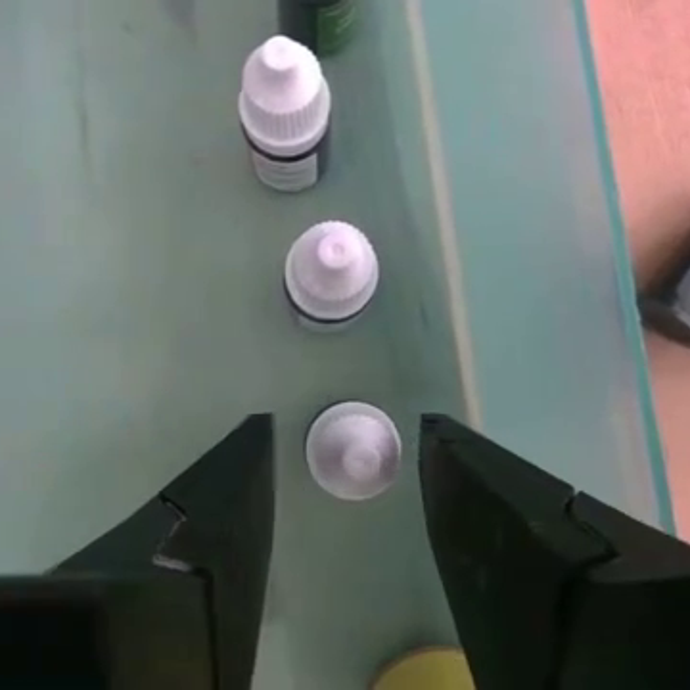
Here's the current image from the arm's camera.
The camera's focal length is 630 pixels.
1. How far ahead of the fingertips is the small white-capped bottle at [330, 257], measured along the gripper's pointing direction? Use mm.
Something like 10 millimeters.
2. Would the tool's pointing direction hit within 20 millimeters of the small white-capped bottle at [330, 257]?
no
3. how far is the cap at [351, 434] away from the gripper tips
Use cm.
About 0.5 centimeters from the cap at [351, 434].
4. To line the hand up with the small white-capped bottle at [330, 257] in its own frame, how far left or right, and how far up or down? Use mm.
Go 5 millimeters left and 31 millimeters up.
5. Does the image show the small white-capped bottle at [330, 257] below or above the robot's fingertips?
In the image, the small white-capped bottle at [330, 257] is above the robot's fingertips.
